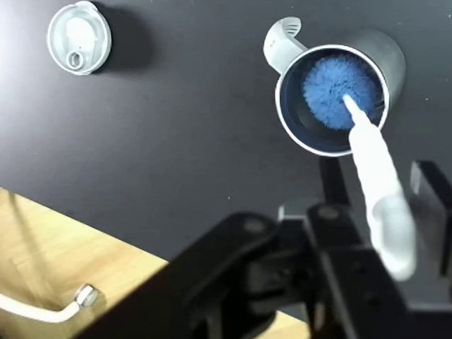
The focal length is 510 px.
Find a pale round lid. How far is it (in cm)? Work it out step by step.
Position in the image: (80, 38)
Endpoints: (63, 7), (95, 71)
Size in the image = √((95 − 63)² + (71 − 7)²) = 72 px
Real size ≈ 9.3 cm
Distance = focal length × real size / size in the image = 510 × 9.3 / 72 = 65.9 cm
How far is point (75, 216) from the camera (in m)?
0.747
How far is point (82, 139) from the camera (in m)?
0.717
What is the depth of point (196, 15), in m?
0.637
